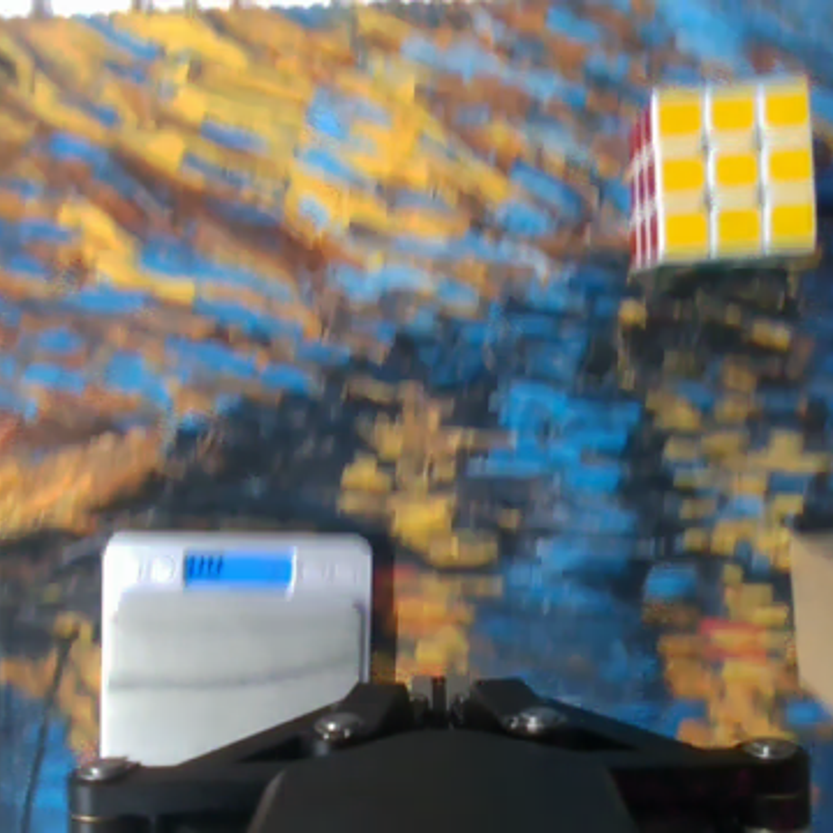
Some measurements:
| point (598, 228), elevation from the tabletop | 0.0 cm. |
